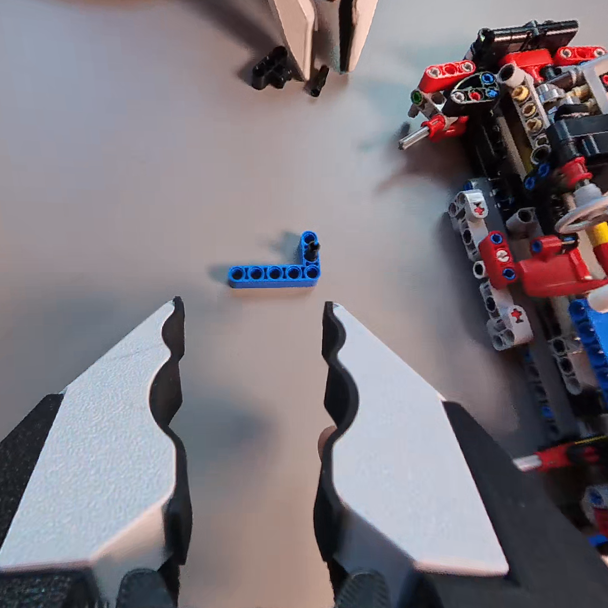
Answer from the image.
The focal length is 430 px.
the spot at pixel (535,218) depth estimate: 20 cm
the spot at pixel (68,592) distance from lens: 5 cm
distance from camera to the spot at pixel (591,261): 22 cm
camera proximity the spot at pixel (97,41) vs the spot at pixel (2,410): the spot at pixel (2,410)
